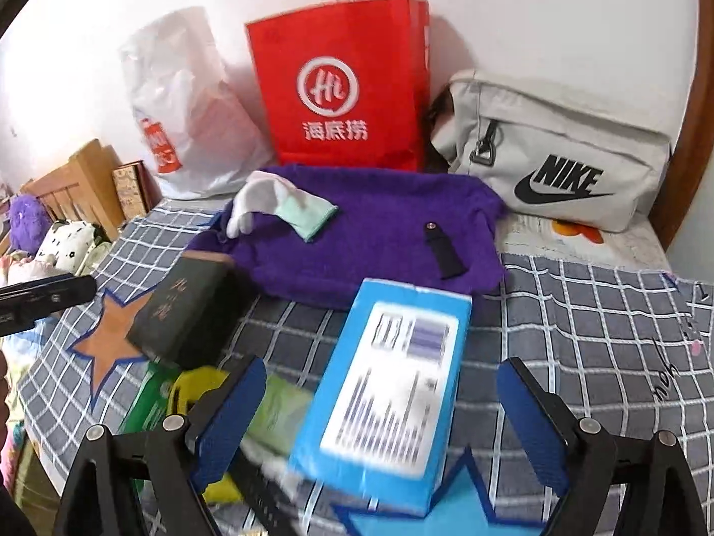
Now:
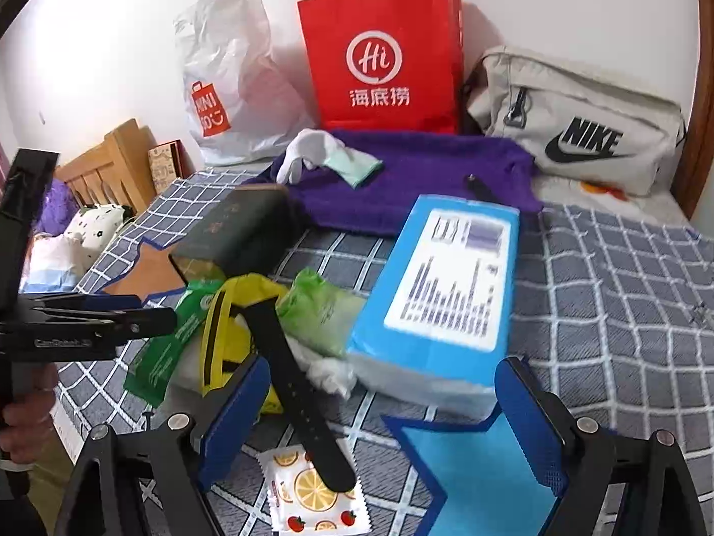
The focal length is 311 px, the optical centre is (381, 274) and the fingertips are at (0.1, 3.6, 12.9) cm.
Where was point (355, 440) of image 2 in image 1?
[308, 524]
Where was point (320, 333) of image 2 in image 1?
[268, 435]
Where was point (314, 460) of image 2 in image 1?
out of view
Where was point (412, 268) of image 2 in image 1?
[349, 381]
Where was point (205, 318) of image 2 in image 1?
[166, 410]
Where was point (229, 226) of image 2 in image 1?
[179, 309]
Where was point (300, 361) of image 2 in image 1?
[252, 460]
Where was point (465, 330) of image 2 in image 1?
[396, 458]
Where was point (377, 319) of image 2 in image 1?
[315, 439]
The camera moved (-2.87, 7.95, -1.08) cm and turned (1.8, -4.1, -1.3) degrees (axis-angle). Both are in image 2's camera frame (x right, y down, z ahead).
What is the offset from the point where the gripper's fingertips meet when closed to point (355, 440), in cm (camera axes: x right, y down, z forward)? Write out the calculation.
Same point in image 1: (308, 524)
Lens distortion: too large to triangulate
Estimated depth: about 17.6 cm
Right of the camera: about -1.7 cm
Down from the camera: about 10.5 cm
From the fingertips = (right, down, depth) - fingertips = (-1.7, 10.5, 17.6) - (0.1, 3.6, 12.9) = (-1.8, 6.9, 4.7) cm
Would the fingertips close on that exact spot? no
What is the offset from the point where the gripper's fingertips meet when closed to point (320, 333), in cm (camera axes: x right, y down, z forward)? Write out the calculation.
Same point in image 1: (268, 435)
Lens distortion: too large to triangulate
Estimated depth: about 19.8 cm
Right of the camera: about -4.0 cm
Down from the camera: about 3.9 cm
From the fingertips = (right, down, depth) - fingertips = (-4.0, 3.9, 19.8) - (0.1, 3.6, 12.9) = (-4.1, 0.3, 6.9) cm
Would the fingertips close on that exact spot? no
